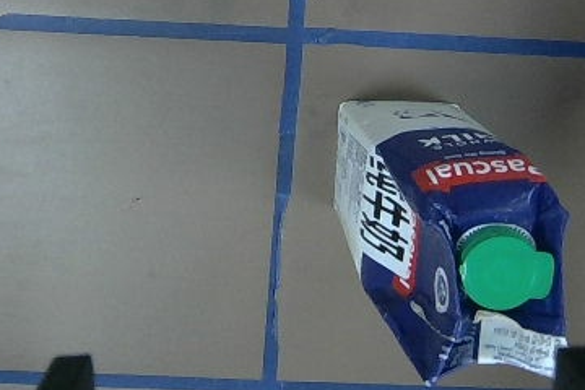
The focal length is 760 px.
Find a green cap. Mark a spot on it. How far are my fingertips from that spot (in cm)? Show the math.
Where the fingertips would meet: pixel (318, 366), depth ≈ 16.0 cm
Green cap: pixel (507, 273), depth ≈ 29.2 cm
Forward = object depth − fingertip depth = 29.2 − 16.0 = 13.2 cm
Right of the fingertips ≈ 8.3 cm
Down from the fingertips ≈ 1.2 cm
Total distance = √(forward² + right² + down²) = √(13.2² + 8.3² + 1.2²) = 15.6 cm
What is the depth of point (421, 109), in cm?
42.2
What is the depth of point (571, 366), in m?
0.137
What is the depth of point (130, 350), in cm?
50.5
